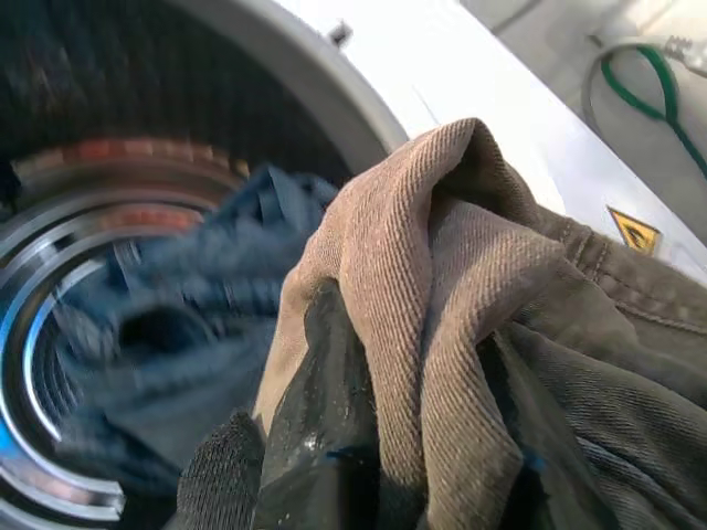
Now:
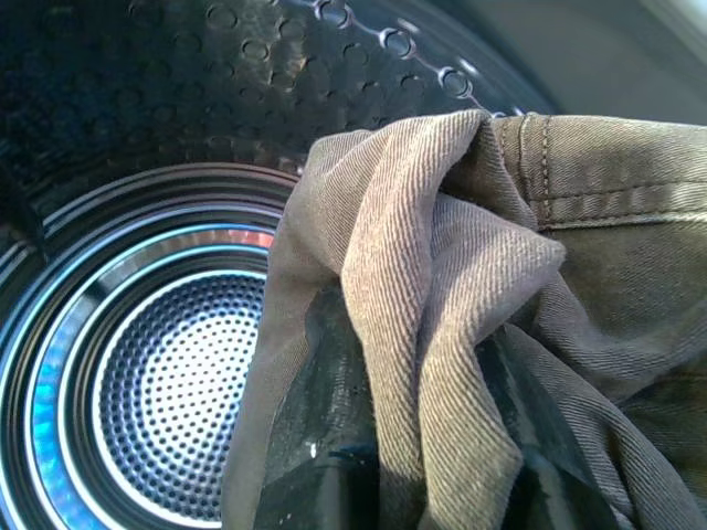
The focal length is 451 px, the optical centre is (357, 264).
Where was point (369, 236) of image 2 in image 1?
moved
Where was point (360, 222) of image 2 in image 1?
moved
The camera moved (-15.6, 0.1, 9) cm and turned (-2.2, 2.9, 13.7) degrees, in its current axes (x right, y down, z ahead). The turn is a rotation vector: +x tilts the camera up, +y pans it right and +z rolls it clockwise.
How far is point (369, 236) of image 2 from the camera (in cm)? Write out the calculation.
In image 1: it moved, so can't triangulate
Depth by eye: about 6.4 cm
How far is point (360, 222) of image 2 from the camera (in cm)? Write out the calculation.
In image 1: it moved, so can't triangulate
Depth by eye: about 6.7 cm
